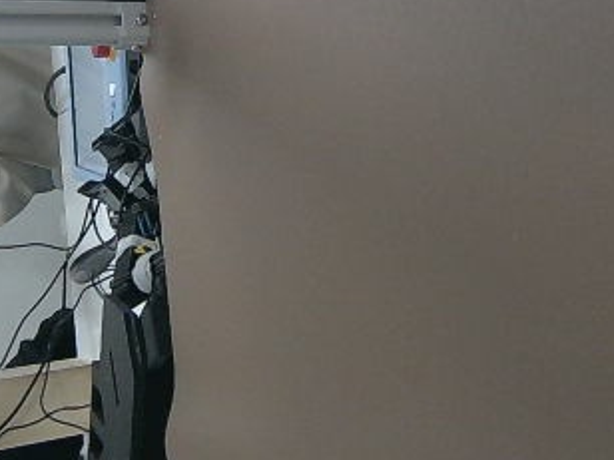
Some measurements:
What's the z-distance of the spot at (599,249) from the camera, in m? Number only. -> 0.346
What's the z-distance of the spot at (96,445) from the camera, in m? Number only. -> 0.861
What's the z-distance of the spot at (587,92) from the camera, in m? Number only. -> 0.341
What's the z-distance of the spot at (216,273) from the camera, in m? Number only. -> 0.652
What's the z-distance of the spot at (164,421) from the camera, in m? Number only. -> 0.766
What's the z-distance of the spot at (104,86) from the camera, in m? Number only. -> 1.087
